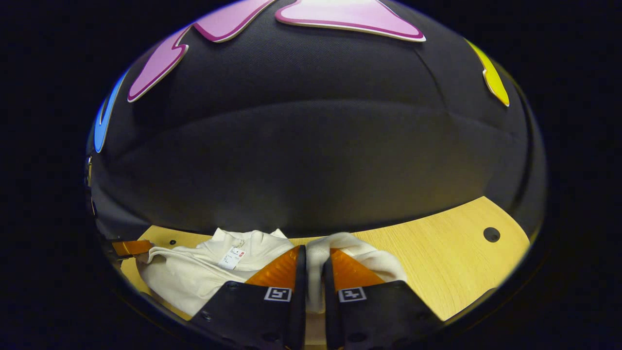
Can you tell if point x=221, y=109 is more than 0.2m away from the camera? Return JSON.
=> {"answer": false}
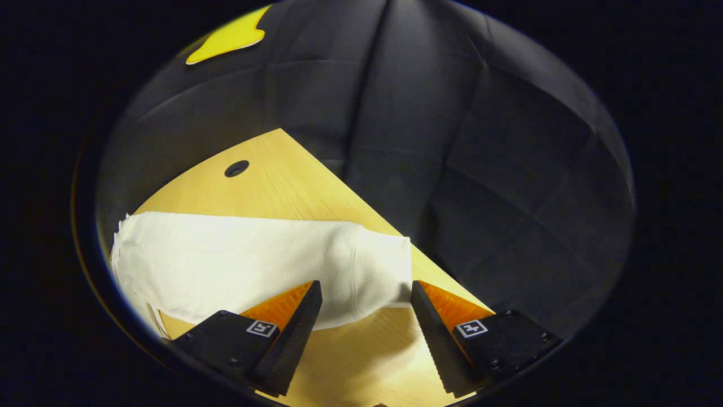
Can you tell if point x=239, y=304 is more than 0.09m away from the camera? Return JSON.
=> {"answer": true}
